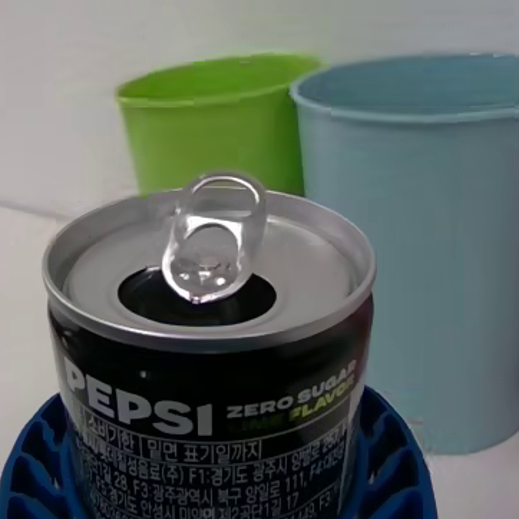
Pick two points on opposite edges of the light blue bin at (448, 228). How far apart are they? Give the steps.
Actual size ≈ 26.7 cm
Edge pixels: (425, 55), (425, 453)
Size in pixels = 453 - 55 = 398 px
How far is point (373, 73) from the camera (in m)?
0.403
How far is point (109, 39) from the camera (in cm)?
59.2
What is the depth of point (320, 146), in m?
0.309
